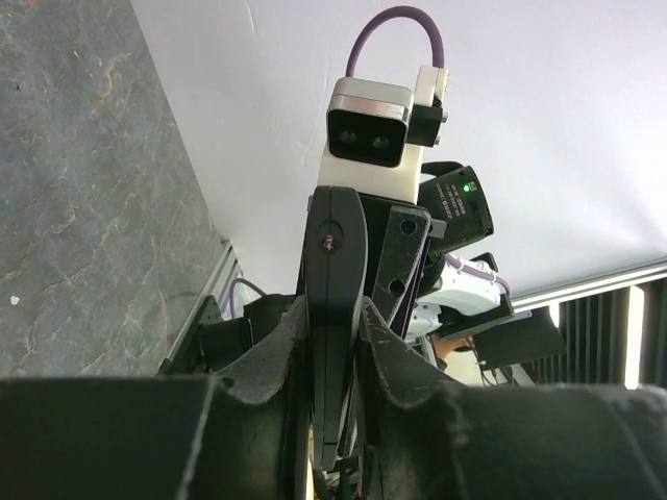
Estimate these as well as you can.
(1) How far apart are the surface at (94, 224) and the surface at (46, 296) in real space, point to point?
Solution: Roughly 10.1 cm in a straight line.
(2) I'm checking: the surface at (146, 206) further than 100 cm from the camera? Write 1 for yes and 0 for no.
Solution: 0
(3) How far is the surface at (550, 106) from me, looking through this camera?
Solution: 74.3 cm from the camera.
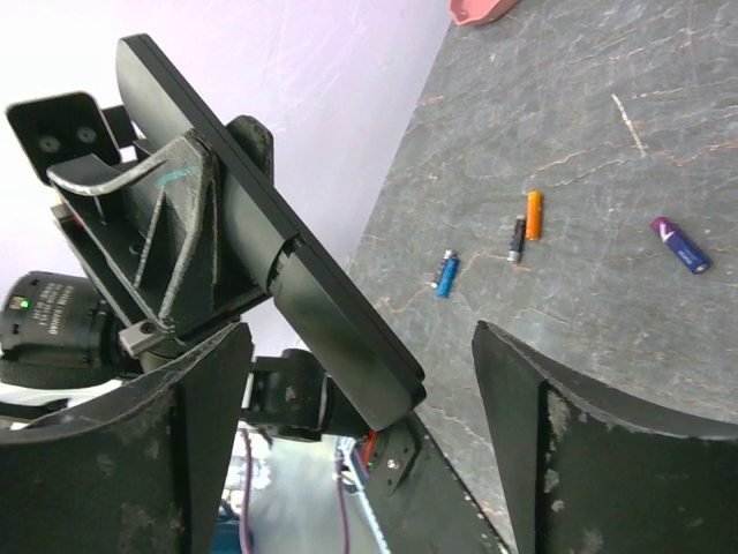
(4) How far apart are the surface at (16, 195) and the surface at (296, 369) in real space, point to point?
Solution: Roughly 47.2 cm in a straight line.
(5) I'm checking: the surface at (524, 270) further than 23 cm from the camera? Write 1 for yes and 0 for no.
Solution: 1
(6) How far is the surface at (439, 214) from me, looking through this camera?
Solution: 52.3 cm from the camera.
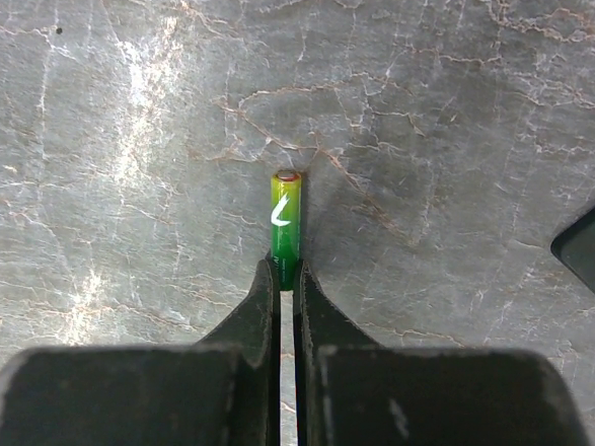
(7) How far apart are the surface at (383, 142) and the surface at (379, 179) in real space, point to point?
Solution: Roughly 1.3 cm in a straight line.
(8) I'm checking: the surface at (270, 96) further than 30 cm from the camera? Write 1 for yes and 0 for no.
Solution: 0
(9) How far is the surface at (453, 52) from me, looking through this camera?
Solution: 12.0 cm from the camera.
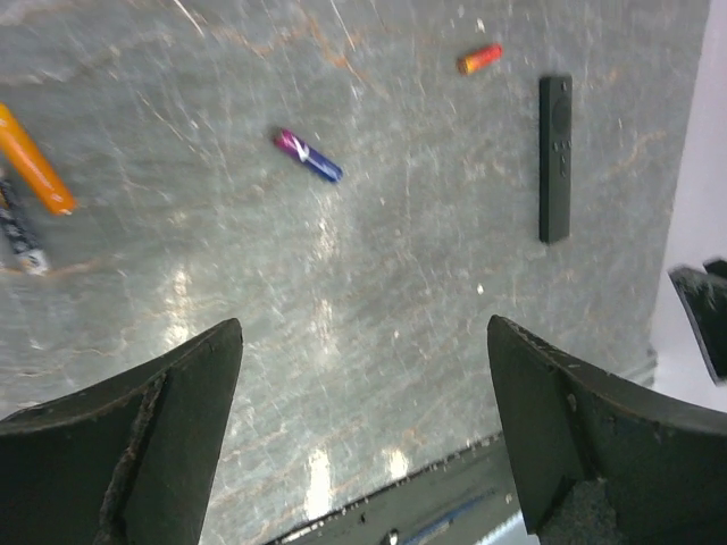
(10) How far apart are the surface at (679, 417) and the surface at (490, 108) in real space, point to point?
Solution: Roughly 31.4 cm in a straight line.
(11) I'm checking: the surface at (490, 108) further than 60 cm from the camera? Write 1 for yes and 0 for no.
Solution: 0
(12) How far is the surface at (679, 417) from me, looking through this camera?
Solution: 7.6 cm from the camera.
